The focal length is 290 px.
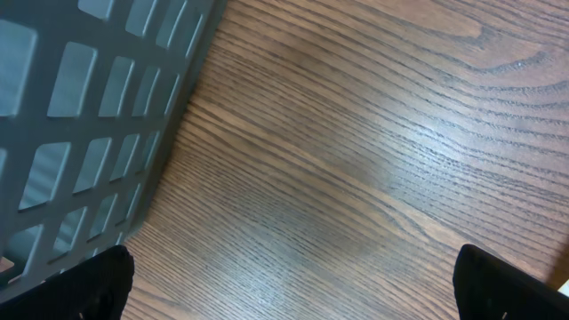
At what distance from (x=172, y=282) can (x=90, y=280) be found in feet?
0.58

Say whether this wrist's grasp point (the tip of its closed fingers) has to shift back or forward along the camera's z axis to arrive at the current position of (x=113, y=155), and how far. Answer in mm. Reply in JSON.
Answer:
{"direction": "forward", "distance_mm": 46}

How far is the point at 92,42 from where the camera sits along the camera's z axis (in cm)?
10.1

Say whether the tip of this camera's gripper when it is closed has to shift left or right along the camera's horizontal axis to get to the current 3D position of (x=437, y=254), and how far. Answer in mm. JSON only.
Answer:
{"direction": "right", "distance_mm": 43}

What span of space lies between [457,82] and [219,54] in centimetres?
16.6

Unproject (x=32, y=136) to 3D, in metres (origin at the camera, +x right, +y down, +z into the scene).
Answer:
(-0.083, -0.008, 0.094)

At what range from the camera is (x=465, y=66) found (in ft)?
0.61

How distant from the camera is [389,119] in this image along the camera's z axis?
7.73 inches

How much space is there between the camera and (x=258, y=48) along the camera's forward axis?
208mm

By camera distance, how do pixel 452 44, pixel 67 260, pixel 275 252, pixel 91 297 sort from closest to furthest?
1. pixel 91 297
2. pixel 67 260
3. pixel 452 44
4. pixel 275 252

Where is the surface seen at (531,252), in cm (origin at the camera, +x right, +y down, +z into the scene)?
(16.2, 6.1, 18.9)

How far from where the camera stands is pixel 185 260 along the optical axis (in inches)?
9.28

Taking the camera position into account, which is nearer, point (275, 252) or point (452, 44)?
point (452, 44)

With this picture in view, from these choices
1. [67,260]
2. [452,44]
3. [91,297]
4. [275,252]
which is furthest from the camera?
[275,252]

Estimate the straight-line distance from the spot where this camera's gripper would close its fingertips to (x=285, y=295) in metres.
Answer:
0.15

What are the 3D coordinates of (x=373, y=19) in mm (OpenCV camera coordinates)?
(59, -95, 192)

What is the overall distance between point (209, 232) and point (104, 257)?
145 mm

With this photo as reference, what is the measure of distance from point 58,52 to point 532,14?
0.24 m

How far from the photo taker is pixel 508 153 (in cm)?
18.5

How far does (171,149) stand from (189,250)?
0.271 feet

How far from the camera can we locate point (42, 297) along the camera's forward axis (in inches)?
2.67

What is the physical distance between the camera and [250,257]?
0.738 feet

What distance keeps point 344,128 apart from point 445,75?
0.07 metres

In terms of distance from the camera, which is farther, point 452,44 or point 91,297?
point 452,44

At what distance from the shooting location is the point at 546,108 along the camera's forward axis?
0.587ft

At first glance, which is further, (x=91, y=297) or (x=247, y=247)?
(x=247, y=247)

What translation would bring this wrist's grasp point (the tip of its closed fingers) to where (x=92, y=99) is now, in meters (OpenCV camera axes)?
(-0.075, -0.058, 0.017)
